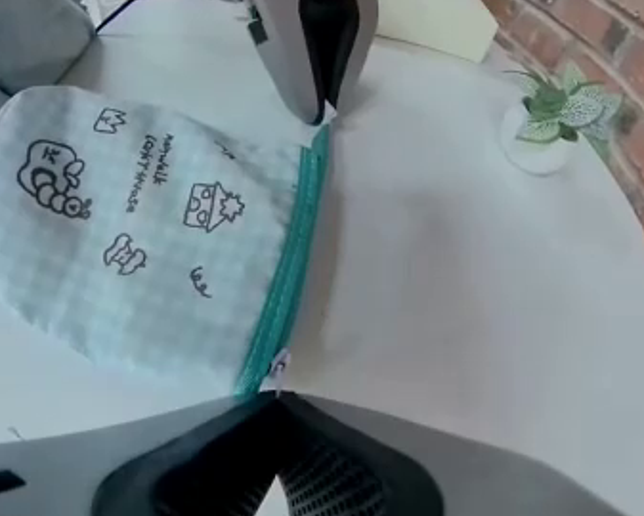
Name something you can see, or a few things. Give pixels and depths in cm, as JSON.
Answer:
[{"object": "zip", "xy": [289, 260], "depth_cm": 12.8}]

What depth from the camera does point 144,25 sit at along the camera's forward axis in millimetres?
277

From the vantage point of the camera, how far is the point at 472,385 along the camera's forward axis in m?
0.131

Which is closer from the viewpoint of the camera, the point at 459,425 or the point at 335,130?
the point at 459,425

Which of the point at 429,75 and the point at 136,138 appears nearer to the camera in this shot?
the point at 136,138

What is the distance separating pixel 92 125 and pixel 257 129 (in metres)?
0.109

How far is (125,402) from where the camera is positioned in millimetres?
91

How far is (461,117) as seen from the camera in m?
0.238

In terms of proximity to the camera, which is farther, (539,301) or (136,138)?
(539,301)

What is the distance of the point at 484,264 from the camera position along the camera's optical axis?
0.542ft

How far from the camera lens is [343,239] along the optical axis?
15.8cm

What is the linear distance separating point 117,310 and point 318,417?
0.090 meters

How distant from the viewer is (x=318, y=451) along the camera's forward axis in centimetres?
7.6

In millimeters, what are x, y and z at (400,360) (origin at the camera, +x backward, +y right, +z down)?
(-132, 37, 47)

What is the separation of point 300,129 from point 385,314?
0.140 metres

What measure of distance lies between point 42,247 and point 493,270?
0.241 m

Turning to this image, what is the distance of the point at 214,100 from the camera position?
8.02 inches

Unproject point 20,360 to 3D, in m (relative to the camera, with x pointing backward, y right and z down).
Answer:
(-0.087, -0.138, 0.050)
